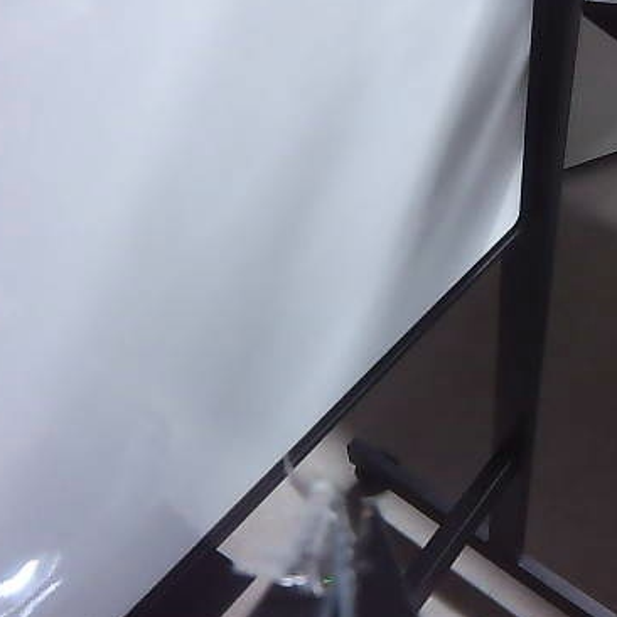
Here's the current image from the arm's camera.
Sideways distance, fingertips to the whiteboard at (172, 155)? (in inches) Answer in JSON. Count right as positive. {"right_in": -3.4}
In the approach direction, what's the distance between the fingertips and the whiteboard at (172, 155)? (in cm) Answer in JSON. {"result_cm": 20.1}
